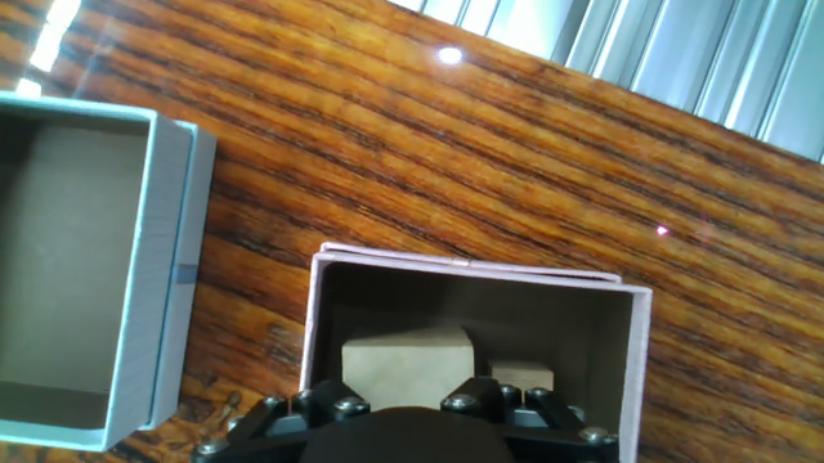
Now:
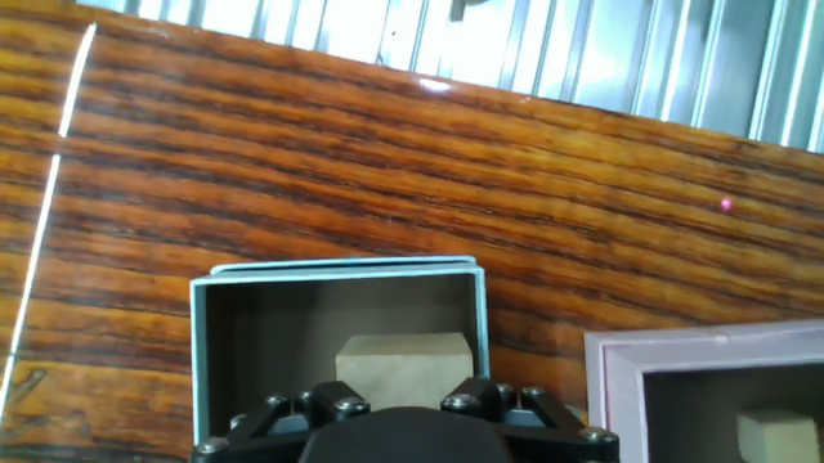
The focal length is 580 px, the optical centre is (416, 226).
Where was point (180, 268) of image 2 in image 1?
out of view
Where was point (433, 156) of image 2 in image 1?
[199, 22]
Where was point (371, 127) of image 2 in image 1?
out of view
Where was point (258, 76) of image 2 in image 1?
out of view
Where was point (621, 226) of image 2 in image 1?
[395, 136]
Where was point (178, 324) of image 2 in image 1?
out of view
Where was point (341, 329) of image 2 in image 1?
[53, 194]
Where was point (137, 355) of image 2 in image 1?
out of view
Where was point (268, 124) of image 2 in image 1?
out of view
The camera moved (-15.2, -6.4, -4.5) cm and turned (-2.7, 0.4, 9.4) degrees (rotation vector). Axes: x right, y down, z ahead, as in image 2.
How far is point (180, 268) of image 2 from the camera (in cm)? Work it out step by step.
Same point in image 1: out of view, so can't triangulate
Depth by eye ≈ 36.1 cm
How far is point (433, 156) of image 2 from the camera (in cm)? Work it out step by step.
Same point in image 1: (199, 22)
Lens distortion: small
Corrected for the turn = (199, 22) rotated by (2.7, -0.4, -9.4) degrees = (157, 30)
Shift in x = 157 - 433 = -276 px
Pixels from centre = 157 - 416 = -259 px
Depth = (focal length × move right - pixels from centre × move ahead) / shift = (580 × (-15.2) - (-259) × (-4.5)) / (-276) = (-8816 - 1165.5) / (-276) = -9981.5 / (-276) = 36.2 cm
